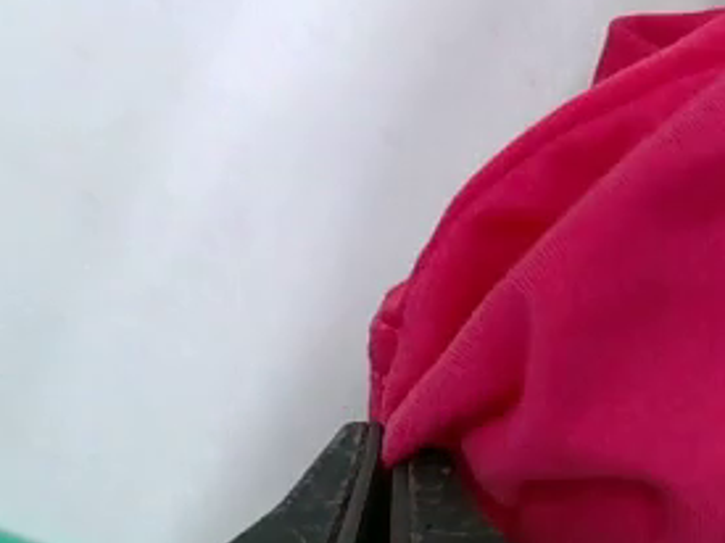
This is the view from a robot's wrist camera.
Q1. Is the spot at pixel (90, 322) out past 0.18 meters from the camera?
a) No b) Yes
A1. b

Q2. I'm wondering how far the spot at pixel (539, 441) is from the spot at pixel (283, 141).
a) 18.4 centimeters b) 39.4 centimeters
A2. a

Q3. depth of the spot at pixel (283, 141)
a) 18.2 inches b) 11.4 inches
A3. b

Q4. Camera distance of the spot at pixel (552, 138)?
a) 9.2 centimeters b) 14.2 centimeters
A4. b

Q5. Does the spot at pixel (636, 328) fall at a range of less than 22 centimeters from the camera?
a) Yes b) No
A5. a

